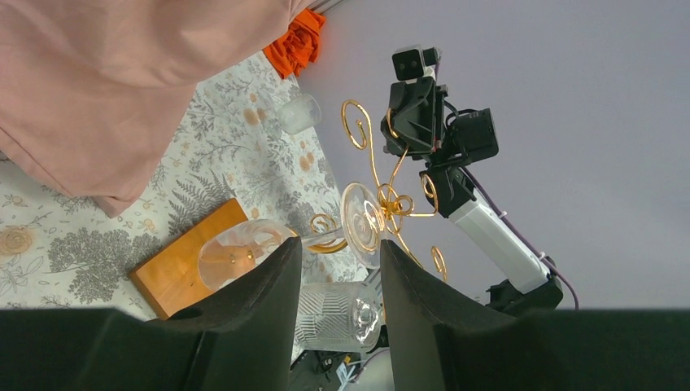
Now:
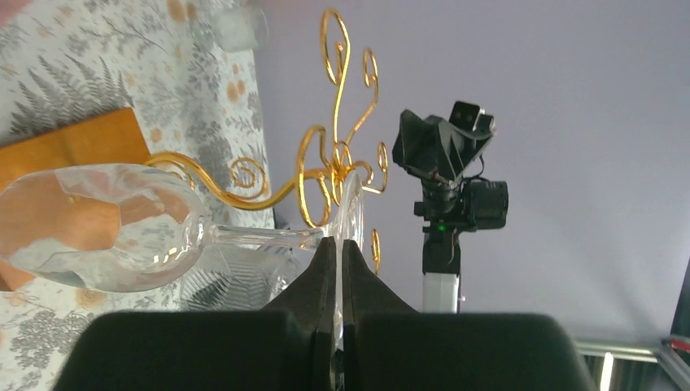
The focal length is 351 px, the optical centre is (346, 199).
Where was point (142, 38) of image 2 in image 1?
[232, 146]
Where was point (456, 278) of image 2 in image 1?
moved
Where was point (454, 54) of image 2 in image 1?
[485, 71]
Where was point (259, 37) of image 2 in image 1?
[314, 116]
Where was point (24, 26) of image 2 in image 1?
[165, 164]
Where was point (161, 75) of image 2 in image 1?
[250, 167]
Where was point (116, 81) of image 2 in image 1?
[222, 182]
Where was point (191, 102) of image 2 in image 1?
[275, 180]
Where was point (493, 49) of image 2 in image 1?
[521, 55]
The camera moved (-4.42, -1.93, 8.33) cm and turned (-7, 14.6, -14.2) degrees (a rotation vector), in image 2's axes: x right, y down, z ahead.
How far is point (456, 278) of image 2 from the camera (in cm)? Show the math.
Same point in image 1: it moved, so can't triangulate
Estimated depth: about 54.6 cm
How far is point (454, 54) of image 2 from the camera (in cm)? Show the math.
Same point in image 1: (485, 71)
Lens distortion: small
With the camera's turn undone = (485, 71) rotated by (7, -14.6, 14.2) degrees = (425, 59)
Disparity in x = 425 - 454 = -29 px
Pixels from centre = 425 - 346 = 79 px
Depth = (focal length * move right - pixels from centre * move ahead) / disparity = (351 * (-4.42) - 79 * 8.33) / (-29) = (-1551.42 - 658.07) / (-29) = -2209.49 / (-29) = 76.2 cm
